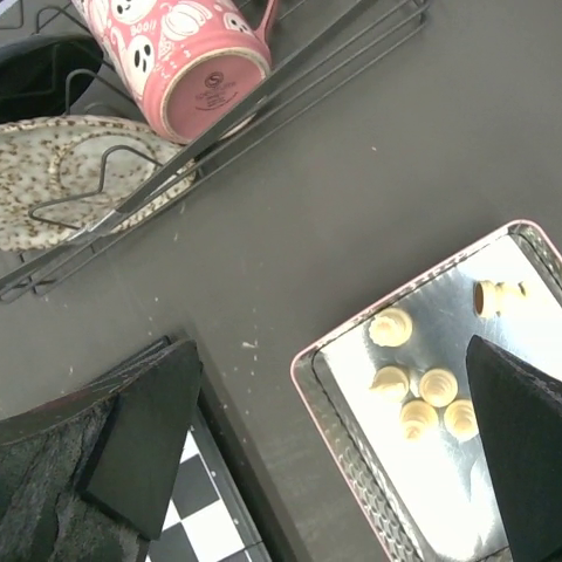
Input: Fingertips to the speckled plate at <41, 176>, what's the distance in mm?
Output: 259 millimetres
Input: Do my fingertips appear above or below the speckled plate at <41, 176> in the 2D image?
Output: below
